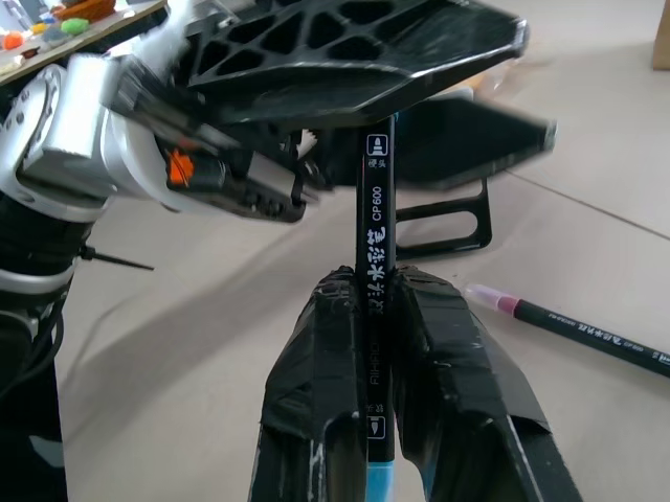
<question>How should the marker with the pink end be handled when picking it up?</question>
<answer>Grip it gently around the middle</answer>
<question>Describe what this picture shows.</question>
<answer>A black gripper holds a dark double-ended marker upright over a pale surface, with a robot arm at the left and a pink-ended marker lying at the right.</answer>
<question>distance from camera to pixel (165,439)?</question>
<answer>225mm, roughly.</answer>
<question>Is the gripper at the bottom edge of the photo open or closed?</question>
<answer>Closed around an object</answer>
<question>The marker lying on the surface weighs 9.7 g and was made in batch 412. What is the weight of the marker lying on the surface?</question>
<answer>The marker lying on the surface weighs 9.7 g.</answer>
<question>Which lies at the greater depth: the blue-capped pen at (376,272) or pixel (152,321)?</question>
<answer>Pixel (152,321) is further away.</answer>
